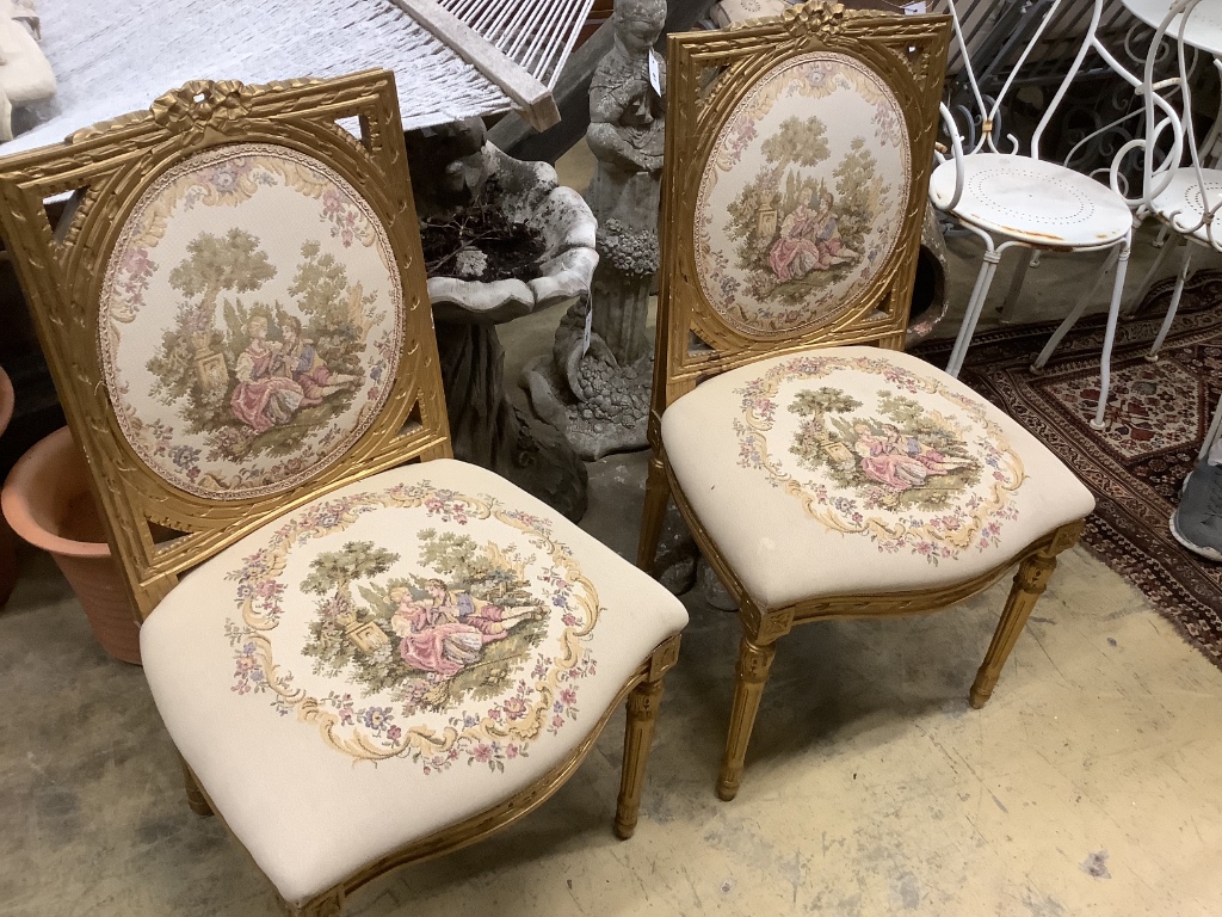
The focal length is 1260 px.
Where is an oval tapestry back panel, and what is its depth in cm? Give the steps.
Location: (248, 320)
Endpoints: (221, 497), (277, 147)
Span in pixels = sqrt((277 - 221)^2 + (497 - 147)^2) = 354 px
Real span ≈ 34.1 cm
Distance from the camera = focal length * real span / span in pixels = 1260 * 34.1 / 354 = 121.4 cm
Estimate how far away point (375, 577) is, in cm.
125.7
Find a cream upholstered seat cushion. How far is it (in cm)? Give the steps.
Location: (394, 665)
Endpoints: (177, 746), (635, 570)
Span in pixels = sqrt((635 - 177)^2 + (746 - 570)^2) = 491 px
Real span ≈ 46.6 cm
Distance from the camera = focal length * real span / span in pixels = 1260 * 46.6 / 491 = 119.6 cm
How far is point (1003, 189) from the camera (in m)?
2.038
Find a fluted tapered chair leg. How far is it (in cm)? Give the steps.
Location: (1019, 610)
Endpoints: (973, 706), (1078, 522)
Span in pixels = sqrt((1078 - 973)^2 + (706 - 522)^2) = 212 px
Real span ≈ 26.4 cm
Distance from the camera = focal length * real span / span in pixels = 1260 * 26.4 / 212 = 156.9 cm
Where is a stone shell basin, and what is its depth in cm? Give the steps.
Location: (556, 258)
Endpoints: (481, 322), (563, 186)
Span in pixels = sqrt((563 - 481)^2 + (322 - 186)^2) = 159 px
Real span ≈ 19.7 cm
Distance from the camera = focal length * real span / span in pixels = 1260 * 19.7 / 159 = 156.1 cm
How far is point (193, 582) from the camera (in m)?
1.261
